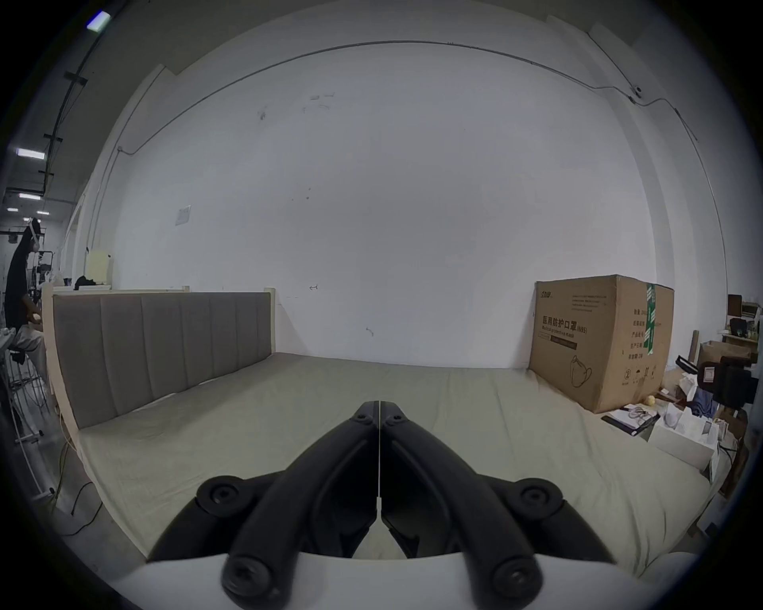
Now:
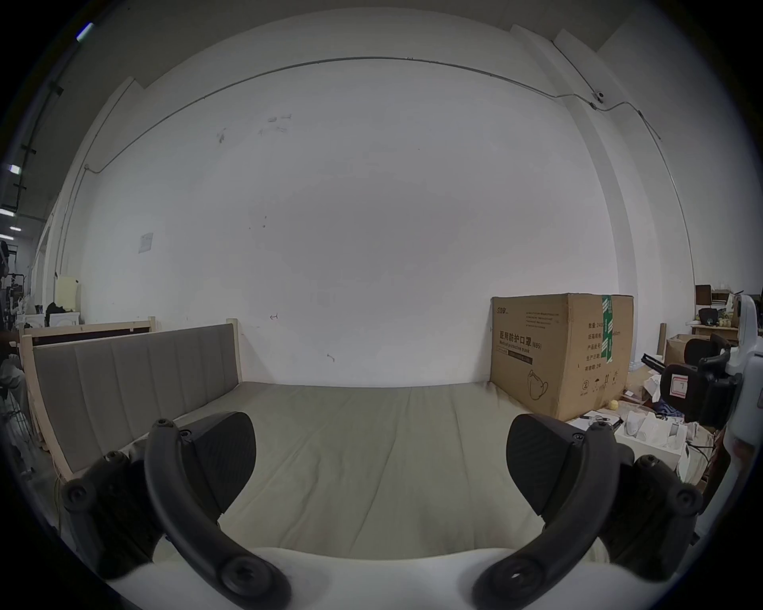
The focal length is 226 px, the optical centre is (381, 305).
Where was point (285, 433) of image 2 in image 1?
[320, 402]
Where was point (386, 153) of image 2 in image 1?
[431, 132]
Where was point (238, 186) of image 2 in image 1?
[281, 160]
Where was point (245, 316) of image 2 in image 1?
[282, 286]
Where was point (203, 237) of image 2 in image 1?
[243, 209]
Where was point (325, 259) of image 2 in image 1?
[369, 231]
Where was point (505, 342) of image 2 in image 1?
[548, 328]
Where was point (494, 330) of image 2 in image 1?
[536, 315]
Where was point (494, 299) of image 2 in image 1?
[538, 283]
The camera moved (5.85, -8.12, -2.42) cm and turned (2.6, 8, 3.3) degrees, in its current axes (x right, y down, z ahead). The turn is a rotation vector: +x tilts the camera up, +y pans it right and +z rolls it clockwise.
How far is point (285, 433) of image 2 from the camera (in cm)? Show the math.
In image 1: (320, 402)
Lens distortion: too large to triangulate
Depth by eye ≈ 66.8 cm
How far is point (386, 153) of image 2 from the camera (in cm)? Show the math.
In image 1: (431, 132)
Lens distortion: too large to triangulate
Depth by eye ≈ 122.0 cm
